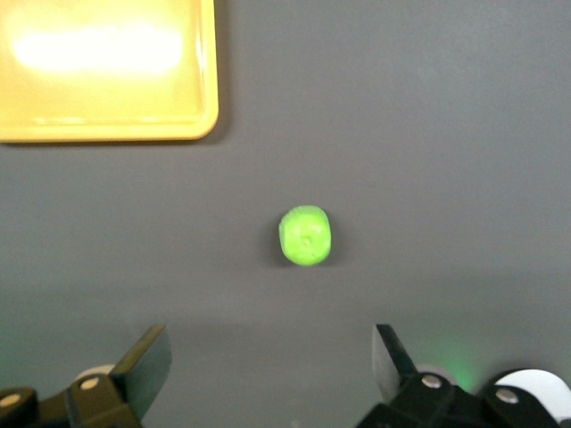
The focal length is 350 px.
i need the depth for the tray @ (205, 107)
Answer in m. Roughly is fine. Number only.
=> 0.43
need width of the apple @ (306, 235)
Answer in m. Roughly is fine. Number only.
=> 0.06
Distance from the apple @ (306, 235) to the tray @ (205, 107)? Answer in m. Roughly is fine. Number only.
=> 0.20
